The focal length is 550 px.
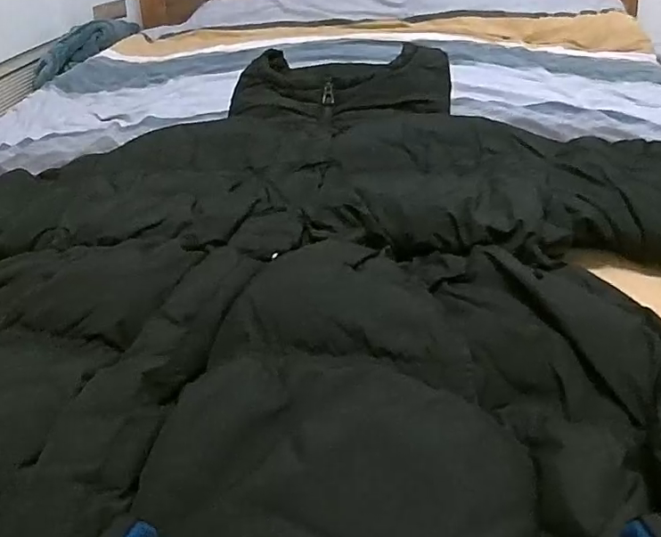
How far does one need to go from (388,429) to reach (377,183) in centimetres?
23.3

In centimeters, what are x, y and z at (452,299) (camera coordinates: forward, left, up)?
(31.6, -7.1, -1.8)

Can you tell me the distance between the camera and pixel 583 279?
0.320 meters

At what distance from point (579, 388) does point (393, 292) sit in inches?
4.28

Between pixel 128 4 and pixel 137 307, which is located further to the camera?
pixel 128 4

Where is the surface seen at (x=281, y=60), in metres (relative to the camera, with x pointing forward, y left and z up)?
(0.756, 0.075, 0.304)

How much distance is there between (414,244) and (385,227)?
0.075 feet

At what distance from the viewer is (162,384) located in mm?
225

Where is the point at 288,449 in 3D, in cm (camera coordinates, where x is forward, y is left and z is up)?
(18.4, 1.6, -6.3)

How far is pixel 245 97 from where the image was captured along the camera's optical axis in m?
0.723

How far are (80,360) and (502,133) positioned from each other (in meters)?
0.427

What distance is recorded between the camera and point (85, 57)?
6.032 ft

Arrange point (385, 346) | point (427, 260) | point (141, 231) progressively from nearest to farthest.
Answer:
1. point (385, 346)
2. point (427, 260)
3. point (141, 231)

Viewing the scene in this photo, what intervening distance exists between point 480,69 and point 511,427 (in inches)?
38.24

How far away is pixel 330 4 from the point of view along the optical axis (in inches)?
63.45

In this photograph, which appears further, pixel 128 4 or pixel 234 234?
pixel 128 4

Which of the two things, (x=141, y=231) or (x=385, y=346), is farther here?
(x=141, y=231)

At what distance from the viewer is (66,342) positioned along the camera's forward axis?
27.2 centimetres

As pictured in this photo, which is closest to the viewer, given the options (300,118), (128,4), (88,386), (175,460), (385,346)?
(175,460)

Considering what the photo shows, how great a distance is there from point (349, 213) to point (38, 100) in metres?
1.142

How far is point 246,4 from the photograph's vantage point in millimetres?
1691

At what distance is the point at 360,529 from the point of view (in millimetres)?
162

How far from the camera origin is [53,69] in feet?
6.044
